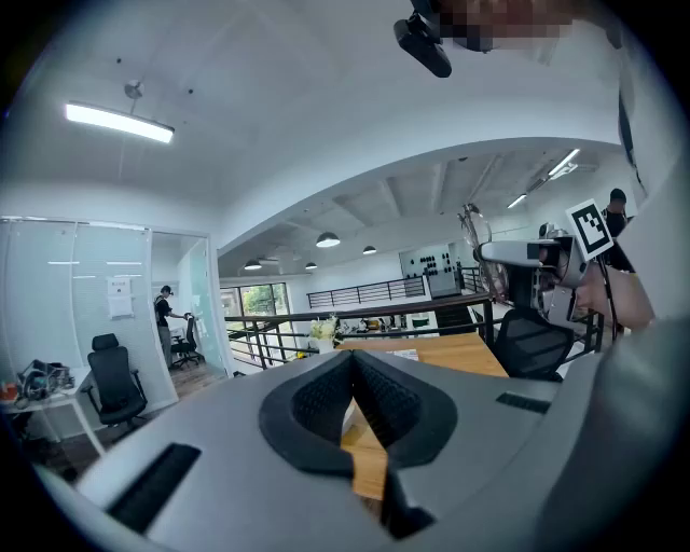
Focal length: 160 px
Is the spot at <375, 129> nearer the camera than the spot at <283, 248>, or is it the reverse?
spot at <375, 129>

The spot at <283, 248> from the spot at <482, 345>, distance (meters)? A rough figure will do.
6.7

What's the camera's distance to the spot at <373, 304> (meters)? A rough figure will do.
7.4

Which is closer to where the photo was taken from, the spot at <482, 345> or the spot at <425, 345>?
spot at <482, 345>

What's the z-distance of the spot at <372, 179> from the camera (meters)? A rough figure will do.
1.4

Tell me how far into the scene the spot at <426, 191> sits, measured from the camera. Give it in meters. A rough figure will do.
4.6

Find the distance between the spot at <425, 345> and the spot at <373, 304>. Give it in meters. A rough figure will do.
6.5

